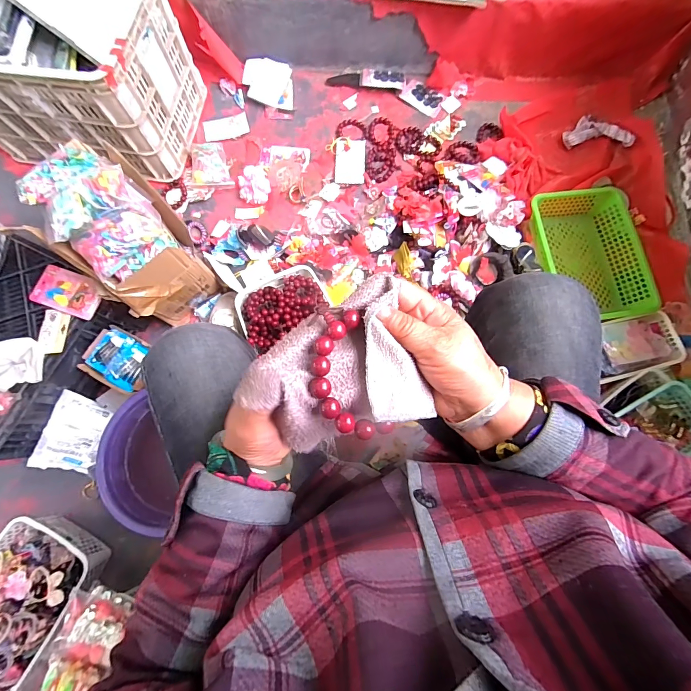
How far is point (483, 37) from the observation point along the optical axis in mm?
970

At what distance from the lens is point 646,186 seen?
987 millimetres

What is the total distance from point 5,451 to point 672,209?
1.675 m

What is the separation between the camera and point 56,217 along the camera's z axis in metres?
0.571

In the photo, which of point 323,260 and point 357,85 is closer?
point 323,260

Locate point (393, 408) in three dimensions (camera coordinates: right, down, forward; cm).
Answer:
(3.5, 4.5, 25.1)

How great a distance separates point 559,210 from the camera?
914mm

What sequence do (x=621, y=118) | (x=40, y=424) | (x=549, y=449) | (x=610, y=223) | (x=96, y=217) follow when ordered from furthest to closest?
(x=621, y=118)
(x=610, y=223)
(x=40, y=424)
(x=96, y=217)
(x=549, y=449)

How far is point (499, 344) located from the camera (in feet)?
1.340

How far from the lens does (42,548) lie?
67.2 cm

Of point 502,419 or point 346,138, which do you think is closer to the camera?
point 502,419

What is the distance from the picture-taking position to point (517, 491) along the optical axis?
9.66 inches

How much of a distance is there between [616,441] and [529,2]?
117.0 centimetres

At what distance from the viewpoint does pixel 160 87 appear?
0.841 metres

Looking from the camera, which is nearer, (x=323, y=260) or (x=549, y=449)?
(x=549, y=449)

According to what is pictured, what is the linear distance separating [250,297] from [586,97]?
1.160 meters

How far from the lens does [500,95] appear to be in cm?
107.8

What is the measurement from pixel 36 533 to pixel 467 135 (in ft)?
4.662

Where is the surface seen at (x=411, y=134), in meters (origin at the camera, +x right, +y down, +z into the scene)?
(0.192, -0.612, 1.009)

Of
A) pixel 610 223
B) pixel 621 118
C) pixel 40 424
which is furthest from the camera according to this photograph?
pixel 621 118

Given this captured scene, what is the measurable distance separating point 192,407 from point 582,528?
34.1cm

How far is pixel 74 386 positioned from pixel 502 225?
1.036 meters

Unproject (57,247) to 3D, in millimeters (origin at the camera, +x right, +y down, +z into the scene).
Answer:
(-489, -167, 592)
